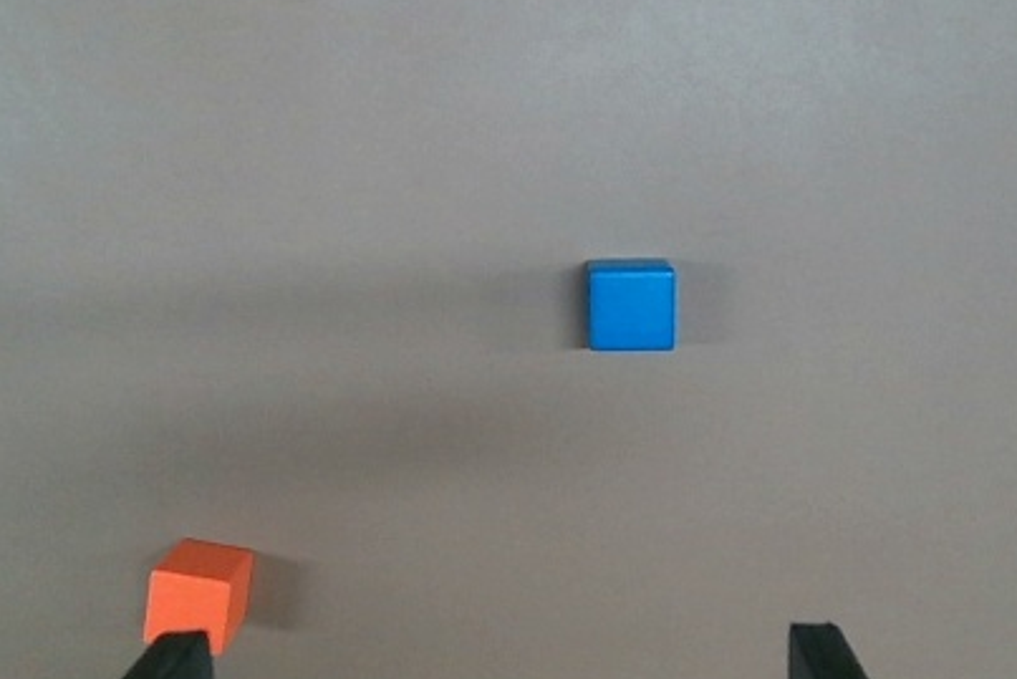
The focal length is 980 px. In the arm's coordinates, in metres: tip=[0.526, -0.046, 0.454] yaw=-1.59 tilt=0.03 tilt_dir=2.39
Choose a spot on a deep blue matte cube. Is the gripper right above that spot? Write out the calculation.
Deep blue matte cube: pixel (632, 306)
Spot straight below the gripper: (558, 279)
Offset right in the image ≈ 0.043 m
Offset up in the image ≈ -0.010 m
Image right, in the arm's axes = (cos(yaw), sin(yaw)) = (cos(-1.59), sin(-1.59)) = (-0.019, -1.000)
Image up, in the arm's axes = (-sin(yaw), cos(yaw)) = (1.000, -0.019)
Move = offset right × image right + offset up × image up = 0.043 × (-0.019, -1.000) + (-0.010) × (1.000, -0.019) = (-0.011, -0.043) m
New position = tip + move = (0.526, -0.046) + (-0.011, -0.043) = (0.515, -0.089) m
Length of the move = √((-0.011)² + (-0.043)²) = 0.044 m
Lined up (within 0.02 m)? 0.044 ≥ 0.02, so no
